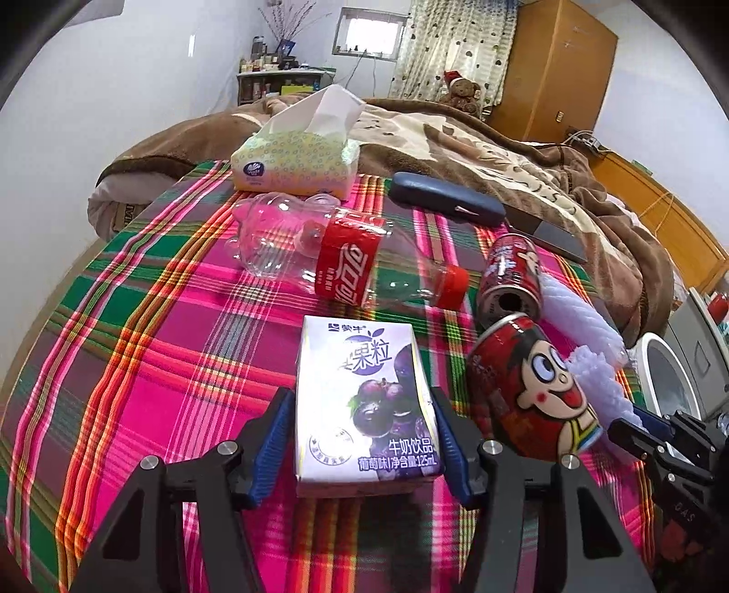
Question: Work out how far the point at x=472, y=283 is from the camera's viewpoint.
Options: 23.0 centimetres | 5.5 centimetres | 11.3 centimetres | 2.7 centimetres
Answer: 23.0 centimetres

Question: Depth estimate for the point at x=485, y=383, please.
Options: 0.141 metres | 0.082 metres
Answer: 0.141 metres

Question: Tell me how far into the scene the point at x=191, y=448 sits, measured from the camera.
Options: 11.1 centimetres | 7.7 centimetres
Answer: 11.1 centimetres

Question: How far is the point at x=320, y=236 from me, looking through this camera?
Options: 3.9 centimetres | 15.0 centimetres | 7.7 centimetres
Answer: 15.0 centimetres

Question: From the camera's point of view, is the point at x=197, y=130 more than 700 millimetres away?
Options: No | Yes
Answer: No

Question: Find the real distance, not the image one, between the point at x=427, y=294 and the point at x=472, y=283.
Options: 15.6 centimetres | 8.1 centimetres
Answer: 8.1 centimetres

